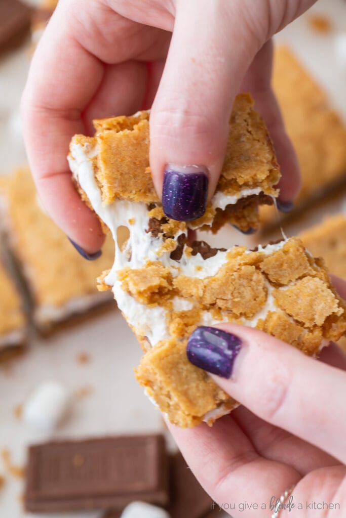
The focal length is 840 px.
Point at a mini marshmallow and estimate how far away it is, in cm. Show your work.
Position in the image: (46, 406)
Opposite edges: (32, 427), (61, 385)
Apparent span = √((61 - 32)² + (427 - 385)²) = 51 px
Real span ≈ 1.6 cm
Distance = focal length × real span / apparent span = 840 × 1.6 / 51 = 26.4 cm
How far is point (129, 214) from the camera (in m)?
0.17
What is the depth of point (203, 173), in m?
0.16
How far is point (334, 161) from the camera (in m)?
0.29
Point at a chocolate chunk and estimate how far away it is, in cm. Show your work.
Position in the image: (95, 474)
Opposite edges: (26, 481), (166, 466)
Apparent span = √((166 - 26)² + (481 - 466)²) = 141 px
Real span ≈ 4.0 cm
Distance = focal length × real span / apparent span = 840 × 4.0 / 141 = 23.8 cm
